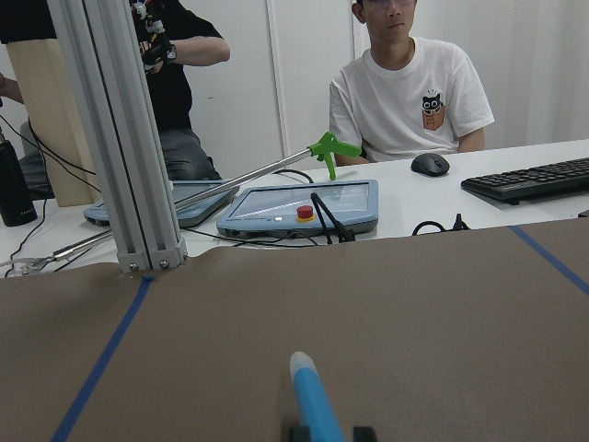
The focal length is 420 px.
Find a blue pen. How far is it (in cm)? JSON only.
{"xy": [317, 416], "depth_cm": 21.3}
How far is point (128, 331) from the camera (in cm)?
37.0
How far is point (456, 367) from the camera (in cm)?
28.9
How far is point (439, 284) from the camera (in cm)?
38.6
